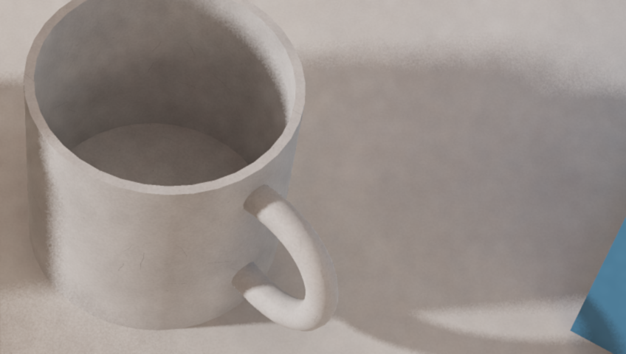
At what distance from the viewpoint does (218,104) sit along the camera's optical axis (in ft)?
1.821

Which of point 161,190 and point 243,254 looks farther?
point 243,254

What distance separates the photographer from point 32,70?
19.12 inches

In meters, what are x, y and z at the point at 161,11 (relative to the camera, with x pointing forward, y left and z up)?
(0.523, 0.049, 0.053)

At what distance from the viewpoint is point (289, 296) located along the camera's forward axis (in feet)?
1.673

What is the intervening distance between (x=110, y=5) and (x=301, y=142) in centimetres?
9.8

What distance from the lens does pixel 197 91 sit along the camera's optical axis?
0.554m

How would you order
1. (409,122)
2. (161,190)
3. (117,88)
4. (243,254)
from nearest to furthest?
(161,190), (243,254), (117,88), (409,122)

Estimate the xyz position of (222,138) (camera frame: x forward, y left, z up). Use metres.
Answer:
(0.568, 0.032, 0.014)

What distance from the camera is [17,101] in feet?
1.884

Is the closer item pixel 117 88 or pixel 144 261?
pixel 144 261

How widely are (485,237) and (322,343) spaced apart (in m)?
0.074

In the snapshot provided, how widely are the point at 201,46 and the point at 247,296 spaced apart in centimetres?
8.5

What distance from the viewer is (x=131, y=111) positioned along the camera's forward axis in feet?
1.848

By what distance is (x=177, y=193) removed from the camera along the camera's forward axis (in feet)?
1.529

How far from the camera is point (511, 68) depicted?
612 mm

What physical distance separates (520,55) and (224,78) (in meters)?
0.131

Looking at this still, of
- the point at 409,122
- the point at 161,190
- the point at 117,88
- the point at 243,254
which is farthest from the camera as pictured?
the point at 409,122

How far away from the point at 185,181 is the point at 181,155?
0.011 meters

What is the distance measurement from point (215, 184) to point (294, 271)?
0.086 meters

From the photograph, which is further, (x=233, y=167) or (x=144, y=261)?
(x=233, y=167)

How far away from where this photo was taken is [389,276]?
1.805ft

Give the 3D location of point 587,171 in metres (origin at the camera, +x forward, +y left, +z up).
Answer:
(0.587, -0.099, 0.002)
